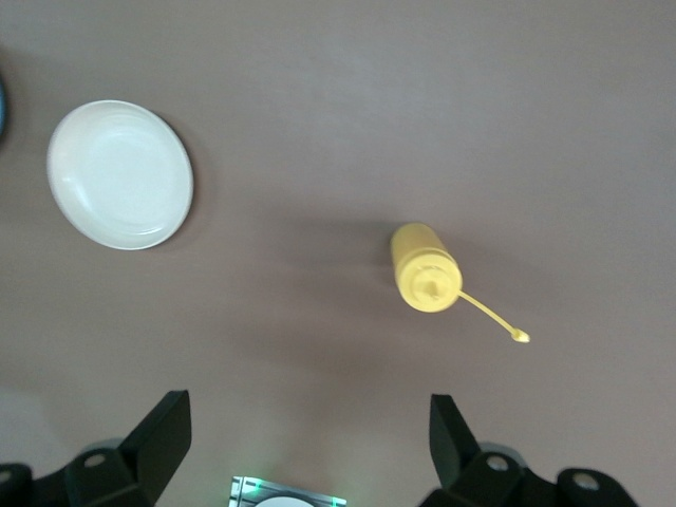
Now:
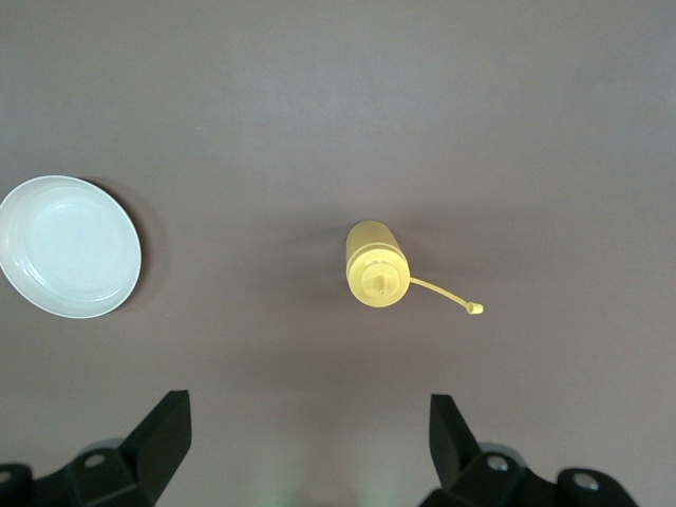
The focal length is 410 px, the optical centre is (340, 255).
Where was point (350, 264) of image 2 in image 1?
[404, 262]
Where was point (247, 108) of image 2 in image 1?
[331, 83]
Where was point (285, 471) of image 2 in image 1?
[271, 443]
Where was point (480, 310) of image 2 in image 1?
[526, 338]
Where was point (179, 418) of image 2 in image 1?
on the gripper
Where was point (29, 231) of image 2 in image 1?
[85, 151]
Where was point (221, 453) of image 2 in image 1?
[214, 411]
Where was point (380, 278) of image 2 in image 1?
[433, 283]
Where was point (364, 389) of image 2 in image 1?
[370, 384]
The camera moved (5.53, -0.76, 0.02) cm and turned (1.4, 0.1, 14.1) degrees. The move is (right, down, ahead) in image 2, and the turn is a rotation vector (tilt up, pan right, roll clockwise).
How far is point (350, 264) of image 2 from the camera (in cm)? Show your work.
Match in image 1: (404, 262)
Lens distortion: small
Without the rotation = (404, 262) rotated by (-1.4, -0.1, -14.1) degrees = (404, 256)
Shift in x = 404 - 350 = 54 px
Pixels from centre = 404 - 340 = 64 px
Depth = (focal length × move right - pixels from centre × move ahead) / shift = (410 × 5.53 - 64 × 0.02) / 54 = (2267.3 - 1.28) / 54 = 2266.02 / 54 = 42.0 cm
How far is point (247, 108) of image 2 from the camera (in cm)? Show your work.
Match in image 1: (331, 83)
Lens distortion: small
Without the rotation = (331, 83) rotated by (-1.4, -0.1, -14.1) degrees = (290, 102)
Shift in x = 290 - 247 = 43 px
Pixels from centre = 290 - 340 = -50 px
Depth = (focal length × move right - pixels from centre × move ahead) / shift = (410 × 5.53 - (-50) × 0.02) / 43 = (2267.3 - (-1)) / 43 = 2268.3 / 43 = 52.8 cm
